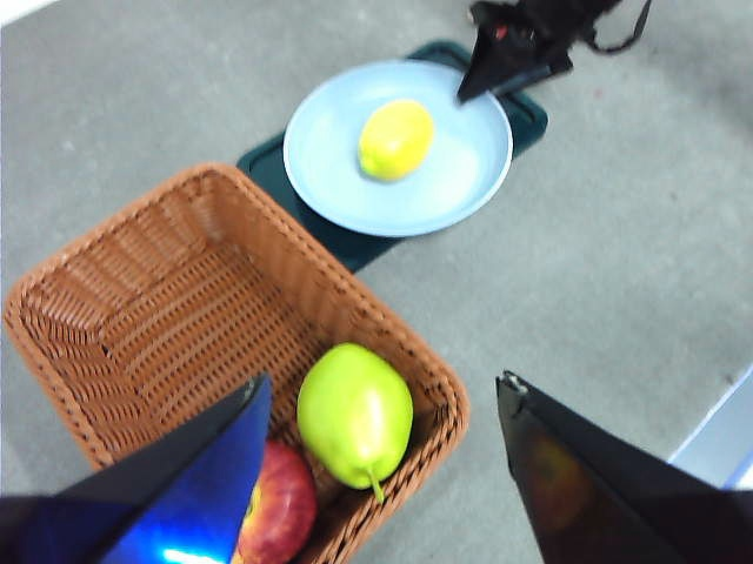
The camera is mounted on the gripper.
1. For the part of the brown wicker basket at (153, 294) to be deleted by the crop, which half of the frame should be trimmed off, right or left?
left
2. Which would be more likely to stick out past the edges of a small coaster if placed on it, the lemon or the plate at (470, 166)?
the plate
3. If the image centre were the origin and the x-axis pointed left, would the brown wicker basket at (153, 294)'s x value be positive or negative?
positive
